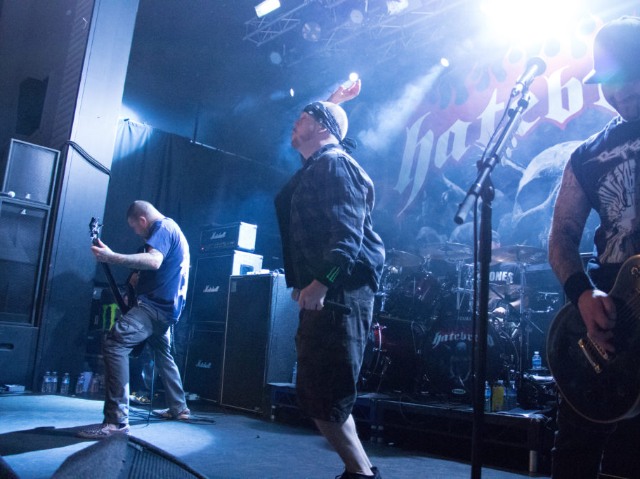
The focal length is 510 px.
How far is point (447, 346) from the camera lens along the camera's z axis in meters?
4.95

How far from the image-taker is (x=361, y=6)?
24.8 feet

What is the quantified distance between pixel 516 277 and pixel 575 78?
2.47m

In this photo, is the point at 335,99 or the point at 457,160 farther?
the point at 457,160

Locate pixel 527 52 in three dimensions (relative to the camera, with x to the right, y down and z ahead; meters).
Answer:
(2.70, -2.43, 6.63)

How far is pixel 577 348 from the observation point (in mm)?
1688

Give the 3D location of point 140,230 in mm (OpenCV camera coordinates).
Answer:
(-1577, -81, 4561)

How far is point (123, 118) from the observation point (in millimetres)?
8153

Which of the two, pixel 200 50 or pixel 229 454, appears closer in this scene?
pixel 229 454

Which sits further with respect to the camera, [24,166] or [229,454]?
[24,166]

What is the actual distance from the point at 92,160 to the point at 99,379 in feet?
9.20

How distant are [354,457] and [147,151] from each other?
728 centimetres

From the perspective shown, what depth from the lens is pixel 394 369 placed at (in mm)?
5432

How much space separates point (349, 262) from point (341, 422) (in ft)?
1.95

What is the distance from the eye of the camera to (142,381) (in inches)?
242

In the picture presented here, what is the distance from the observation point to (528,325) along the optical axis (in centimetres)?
567

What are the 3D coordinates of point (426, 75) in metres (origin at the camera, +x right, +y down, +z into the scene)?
(1.67, -2.58, 8.04)

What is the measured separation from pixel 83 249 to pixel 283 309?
114 inches

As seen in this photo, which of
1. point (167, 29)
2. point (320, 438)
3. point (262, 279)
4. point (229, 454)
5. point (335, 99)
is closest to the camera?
point (335, 99)

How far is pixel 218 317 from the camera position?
243 inches

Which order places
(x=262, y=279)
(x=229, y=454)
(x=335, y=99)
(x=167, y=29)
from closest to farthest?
(x=335, y=99)
(x=229, y=454)
(x=262, y=279)
(x=167, y=29)

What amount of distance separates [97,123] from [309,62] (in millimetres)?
3884

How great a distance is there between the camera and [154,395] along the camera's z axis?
6116 millimetres
